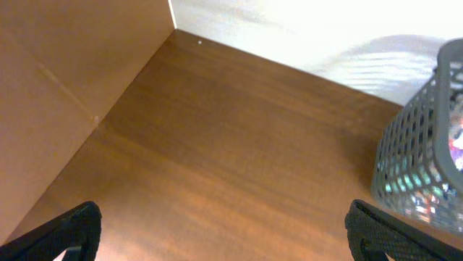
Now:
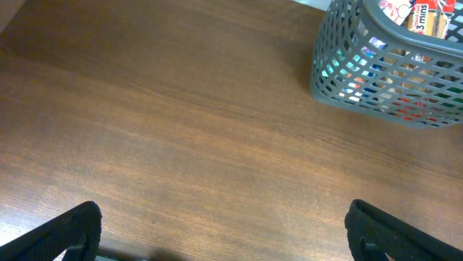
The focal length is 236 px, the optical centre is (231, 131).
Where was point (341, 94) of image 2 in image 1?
[407, 211]
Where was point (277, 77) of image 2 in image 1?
[336, 173]
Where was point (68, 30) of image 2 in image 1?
[154, 113]
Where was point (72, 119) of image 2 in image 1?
[146, 195]
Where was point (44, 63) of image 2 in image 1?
[132, 141]
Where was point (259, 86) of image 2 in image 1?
[316, 181]
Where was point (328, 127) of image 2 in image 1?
hidden
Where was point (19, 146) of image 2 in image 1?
[104, 214]
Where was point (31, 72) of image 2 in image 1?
[122, 148]
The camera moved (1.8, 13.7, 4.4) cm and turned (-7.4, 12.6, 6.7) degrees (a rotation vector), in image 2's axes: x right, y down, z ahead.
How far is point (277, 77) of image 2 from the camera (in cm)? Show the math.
Match in image 1: (336, 173)
Lens distortion: small
With the camera's turn undone = (336, 173) rotated by (7.4, -12.6, -6.7) degrees = (280, 132)
Disparity in y = 132 − 77 = 55 px
Pixels from centre = 132 − 131 = 1 px
Depth = (focal length × move down − pixels from centre × move ahead) / disparity = (236 × 13.7 − 1 × 4.4) / 55 = (3233.2 − 4.4) / 55 = 3228.8 / 55 = 58.7 cm
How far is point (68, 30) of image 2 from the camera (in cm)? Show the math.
Match in image 1: (154, 113)
Lens distortion: small
With the camera's turn undone = (154, 113) rotated by (7.4, -12.6, -6.7) degrees = (85, 92)
Disparity in y = 92 − 30 = 62 px
Pixels from centre = 92 − 131 = -39 px
Depth = (focal length × move down − pixels from centre × move ahead) / disparity = (236 × 13.7 − (-39) × 4.4) / 62 = (3233.2 − (-171.6)) / 62 = 3404.8 / 62 = 54.9 cm
